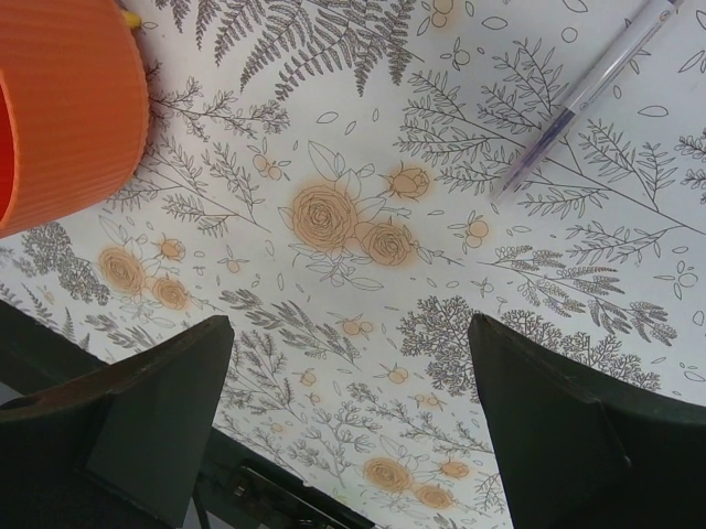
The forward offset of the pen from the gripper's fingertips along the tool axis is 4 inches.
Measured along the approach axis, the fingertips are short of the orange organizer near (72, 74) by 4 inches.
Measured against the claw, the orange organizer lies left.
The sideways correction needed to align the end effector with the pen is 5 inches to the right.
